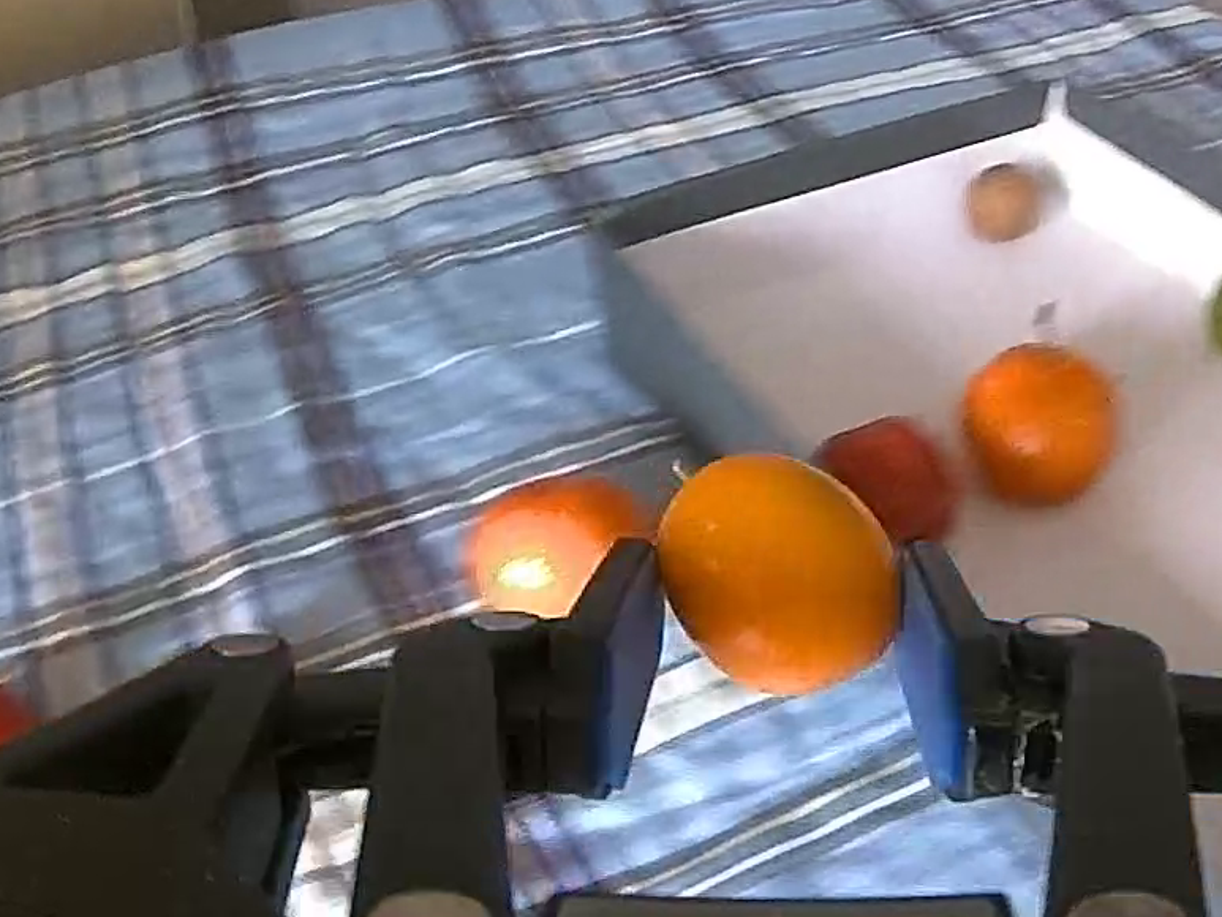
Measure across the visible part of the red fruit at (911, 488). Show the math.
Real size ~ 3.1 cm
Opposite edges: (852, 429), (950, 527)
Size in the image = sqrt((950 - 852)**2 + (527 - 429)**2) = 139 px
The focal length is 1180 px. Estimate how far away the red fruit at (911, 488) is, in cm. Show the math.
Distance = focal length * real size / size in the image = 1180 * 3.1 / 139 = 26.3 cm
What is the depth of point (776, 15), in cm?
50.6
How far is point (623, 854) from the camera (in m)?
0.21
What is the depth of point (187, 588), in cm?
25.3
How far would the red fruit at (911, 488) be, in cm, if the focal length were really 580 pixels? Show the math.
Distance = focal length * real size / size in the image = 580 * 3.1 / 139 = 12.9 cm
